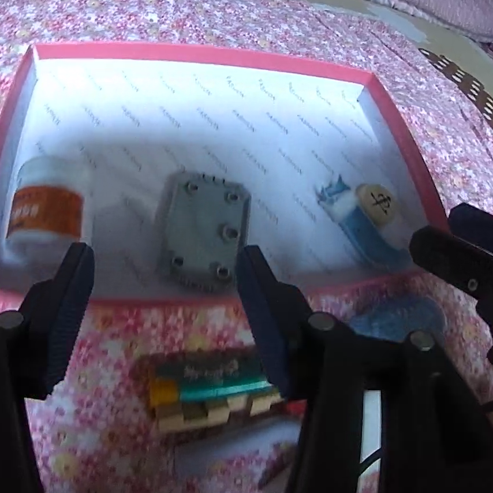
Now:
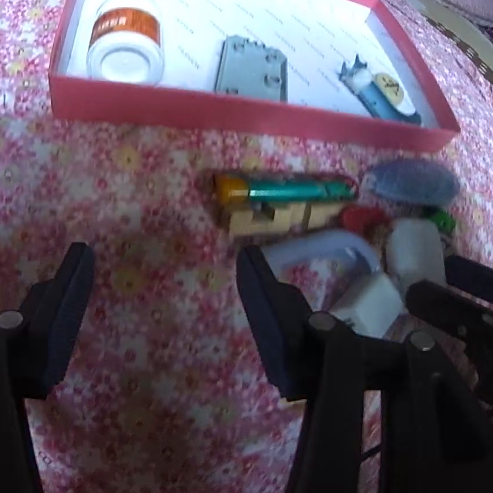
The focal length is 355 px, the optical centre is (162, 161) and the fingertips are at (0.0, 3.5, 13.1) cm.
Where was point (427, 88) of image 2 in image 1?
[423, 190]
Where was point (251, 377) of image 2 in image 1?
out of view
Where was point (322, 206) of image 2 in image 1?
[265, 397]
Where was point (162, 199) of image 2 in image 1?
[95, 391]
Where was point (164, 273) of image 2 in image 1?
[98, 460]
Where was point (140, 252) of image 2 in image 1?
[75, 441]
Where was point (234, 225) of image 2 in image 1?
[163, 426]
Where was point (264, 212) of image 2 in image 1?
[199, 408]
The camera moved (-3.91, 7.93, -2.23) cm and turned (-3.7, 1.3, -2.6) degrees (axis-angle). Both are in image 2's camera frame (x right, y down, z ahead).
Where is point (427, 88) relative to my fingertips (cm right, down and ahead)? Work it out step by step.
In image 1: (423, 190)
Lens distortion: too large to triangulate
Estimated depth ≈ 22.7 cm
Right of the camera ≈ 21.9 cm
Down from the camera ≈ -6.0 cm
From the fingertips = (right, down, depth) - fingertips = (21.9, -6.0, 22.7) - (0.0, 3.5, 13.1) = (21.9, -9.5, 9.6) cm
Between the fingers? no
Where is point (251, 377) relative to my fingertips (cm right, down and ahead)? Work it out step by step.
In image 1: out of view, so can't triangulate
Estimated depth ≈ 12.6 cm
Right of the camera ≈ 3.8 cm
Down from the camera ≈ 9.1 cm
From the fingertips = (right, down, depth) - fingertips = (3.8, 9.1, 12.6) - (0.0, 3.5, 13.1) = (3.8, 5.6, -0.5) cm
Between the fingers? no
